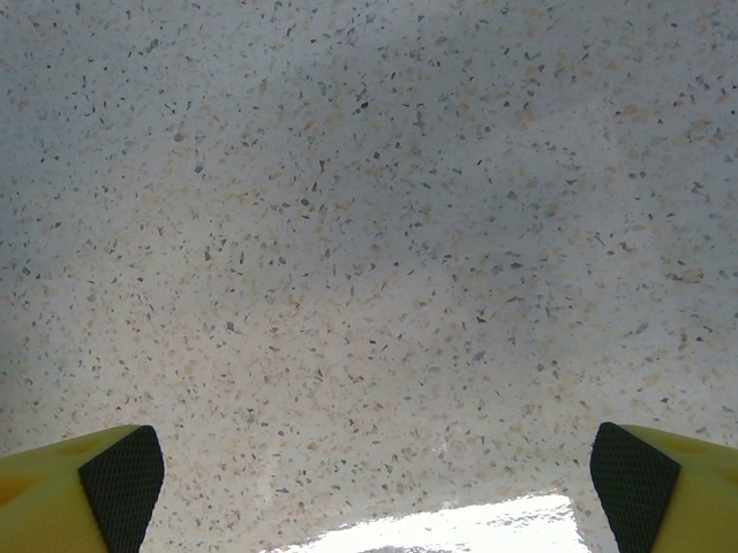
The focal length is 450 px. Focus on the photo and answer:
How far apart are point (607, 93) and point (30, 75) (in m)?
0.253

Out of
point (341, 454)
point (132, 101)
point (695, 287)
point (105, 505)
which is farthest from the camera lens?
point (132, 101)

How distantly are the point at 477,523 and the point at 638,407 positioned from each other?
2.68 inches

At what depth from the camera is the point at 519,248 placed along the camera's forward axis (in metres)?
0.158

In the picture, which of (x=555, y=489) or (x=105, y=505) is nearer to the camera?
(x=105, y=505)

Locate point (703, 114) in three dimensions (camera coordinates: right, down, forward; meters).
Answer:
(0.108, -0.054, 0.144)

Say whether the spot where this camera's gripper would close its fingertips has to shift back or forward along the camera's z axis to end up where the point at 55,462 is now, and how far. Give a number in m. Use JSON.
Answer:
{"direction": "back", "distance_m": 0.021}

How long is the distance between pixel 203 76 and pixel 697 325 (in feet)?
0.683

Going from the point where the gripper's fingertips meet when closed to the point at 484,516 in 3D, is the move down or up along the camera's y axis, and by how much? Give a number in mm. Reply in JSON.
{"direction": "down", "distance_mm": 49}

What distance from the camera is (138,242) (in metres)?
0.197

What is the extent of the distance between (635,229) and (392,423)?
10.8cm

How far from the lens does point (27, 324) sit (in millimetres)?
211

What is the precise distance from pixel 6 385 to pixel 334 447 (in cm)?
16.6

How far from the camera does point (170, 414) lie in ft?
0.627

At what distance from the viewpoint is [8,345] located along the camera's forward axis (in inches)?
8.42

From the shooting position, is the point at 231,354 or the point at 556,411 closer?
the point at 556,411

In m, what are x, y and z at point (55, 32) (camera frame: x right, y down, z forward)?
(-0.148, -0.117, 0.210)

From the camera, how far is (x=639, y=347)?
14.8cm

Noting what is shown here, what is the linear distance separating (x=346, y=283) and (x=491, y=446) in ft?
0.258

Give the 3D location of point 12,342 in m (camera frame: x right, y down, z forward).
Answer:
(-0.172, 0.029, 0.214)

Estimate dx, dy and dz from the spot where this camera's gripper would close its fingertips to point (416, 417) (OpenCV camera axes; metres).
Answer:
(0.016, 0.015, 0.072)

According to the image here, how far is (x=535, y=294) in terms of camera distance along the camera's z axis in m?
0.156

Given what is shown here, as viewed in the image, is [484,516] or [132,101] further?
[132,101]

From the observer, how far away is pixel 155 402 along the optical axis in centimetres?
19.3

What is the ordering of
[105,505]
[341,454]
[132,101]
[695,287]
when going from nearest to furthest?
[105,505], [695,287], [341,454], [132,101]

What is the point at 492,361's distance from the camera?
159mm

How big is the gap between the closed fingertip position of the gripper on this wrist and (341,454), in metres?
0.086
